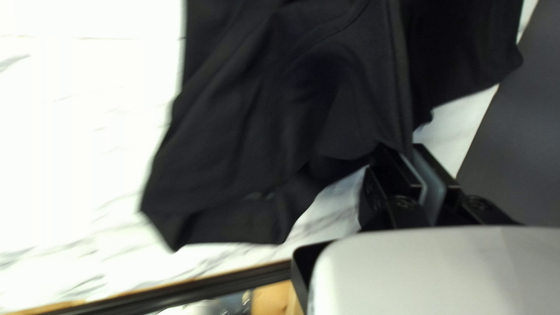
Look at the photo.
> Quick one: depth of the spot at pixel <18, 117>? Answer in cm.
About 22.6 centimetres
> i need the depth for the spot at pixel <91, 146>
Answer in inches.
About 10.0 inches
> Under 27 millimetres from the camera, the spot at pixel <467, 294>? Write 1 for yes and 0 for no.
0
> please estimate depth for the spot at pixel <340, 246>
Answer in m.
About 0.078 metres
